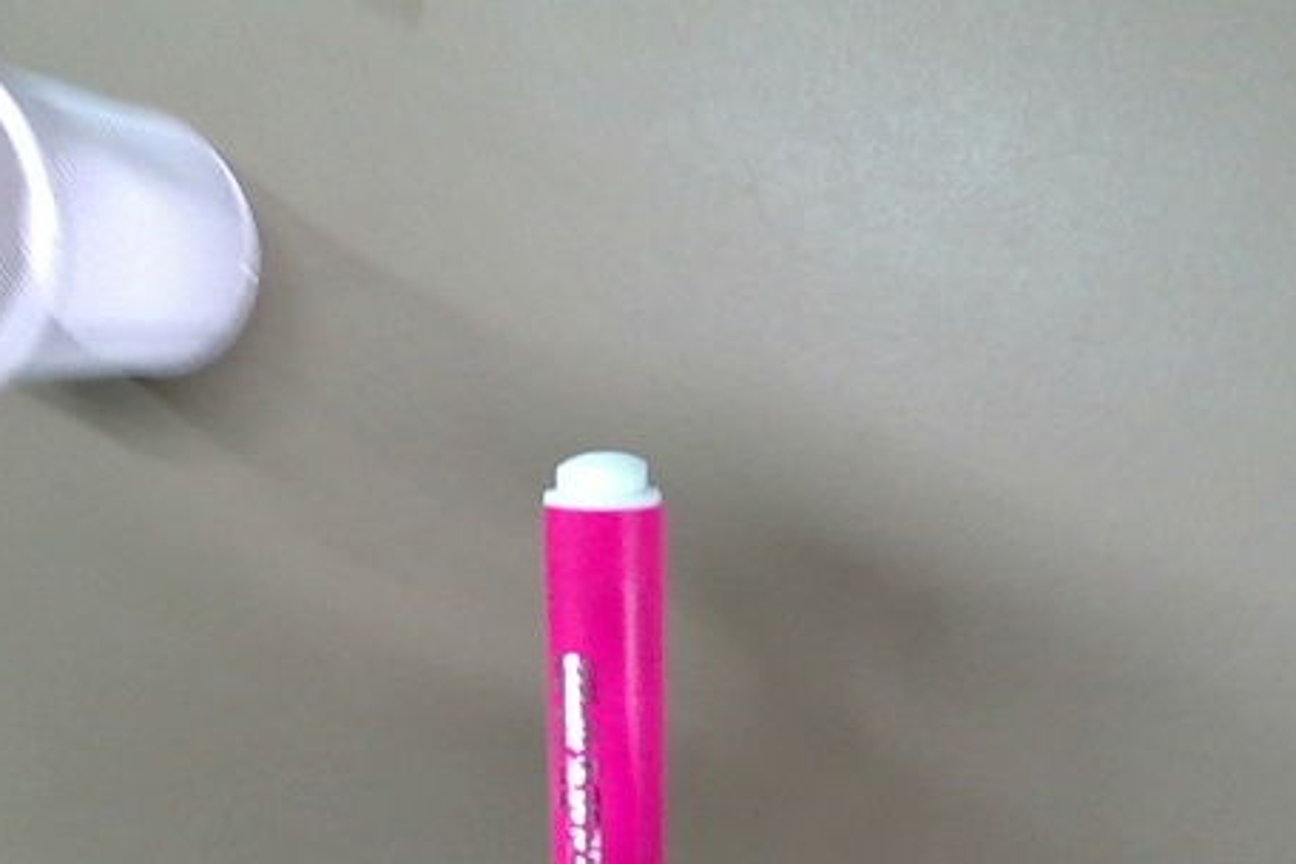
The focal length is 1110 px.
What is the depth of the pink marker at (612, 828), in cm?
15.0
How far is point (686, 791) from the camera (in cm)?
36.1
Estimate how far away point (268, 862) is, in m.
0.393
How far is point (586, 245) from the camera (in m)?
0.332
